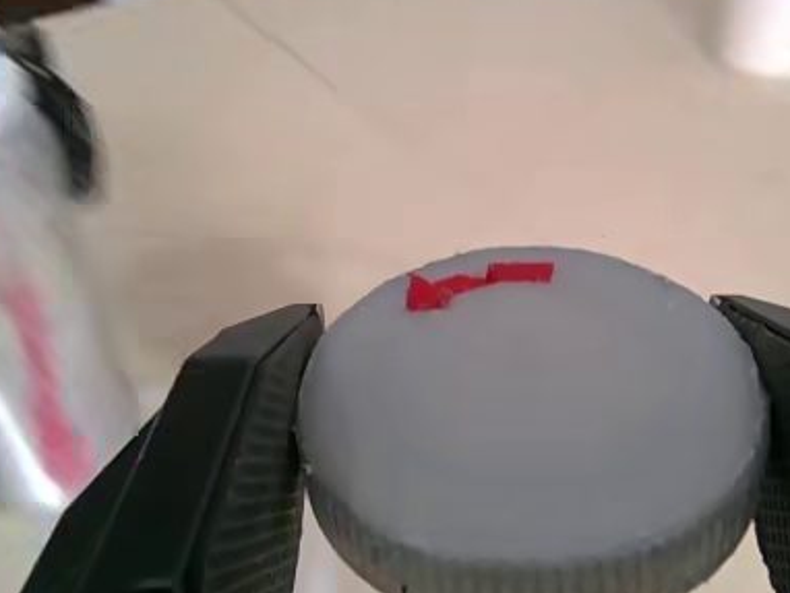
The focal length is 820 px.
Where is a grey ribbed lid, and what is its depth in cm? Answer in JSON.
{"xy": [536, 455], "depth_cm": 7.6}
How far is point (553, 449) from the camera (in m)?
0.077
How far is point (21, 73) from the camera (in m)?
0.181
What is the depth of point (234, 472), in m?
0.066
